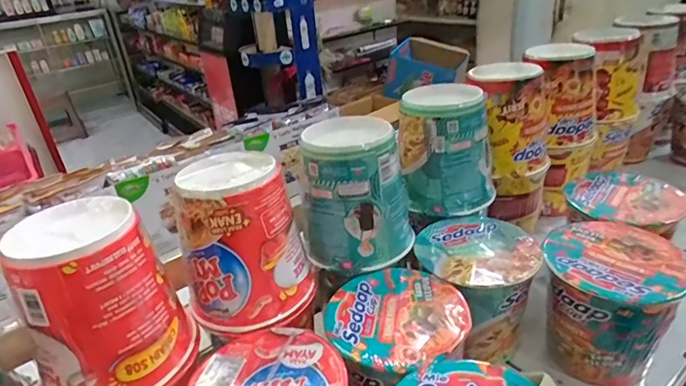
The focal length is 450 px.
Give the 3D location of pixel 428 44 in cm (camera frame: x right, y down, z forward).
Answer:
(40.7, -70.9, 215.8)

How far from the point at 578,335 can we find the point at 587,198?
14.6cm

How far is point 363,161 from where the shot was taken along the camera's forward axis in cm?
36.0

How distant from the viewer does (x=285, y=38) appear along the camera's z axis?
7.597ft

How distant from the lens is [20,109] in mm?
1871

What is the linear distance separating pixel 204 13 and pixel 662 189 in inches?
97.34

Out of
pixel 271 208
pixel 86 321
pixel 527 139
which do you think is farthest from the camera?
pixel 527 139

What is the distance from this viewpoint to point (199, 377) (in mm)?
304

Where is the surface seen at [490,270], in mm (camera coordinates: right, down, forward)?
(121, 63, 372)

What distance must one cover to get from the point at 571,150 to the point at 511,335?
0.916 ft

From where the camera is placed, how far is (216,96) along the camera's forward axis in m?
2.659

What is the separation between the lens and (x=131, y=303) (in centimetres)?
28.2

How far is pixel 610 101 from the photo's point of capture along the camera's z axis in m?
0.596

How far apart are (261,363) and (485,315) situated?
186 millimetres

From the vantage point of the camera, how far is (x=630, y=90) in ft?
1.888

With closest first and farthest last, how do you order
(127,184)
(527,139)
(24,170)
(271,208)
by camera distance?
(271,208)
(527,139)
(127,184)
(24,170)

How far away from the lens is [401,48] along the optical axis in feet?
6.890

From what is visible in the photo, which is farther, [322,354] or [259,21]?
[259,21]

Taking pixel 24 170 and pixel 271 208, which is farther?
pixel 24 170

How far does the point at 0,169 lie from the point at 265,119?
1.244 m

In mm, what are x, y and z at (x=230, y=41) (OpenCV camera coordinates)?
(-586, -786, 2355)

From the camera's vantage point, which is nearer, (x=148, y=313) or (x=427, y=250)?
(x=148, y=313)

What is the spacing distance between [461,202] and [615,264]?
0.461 feet
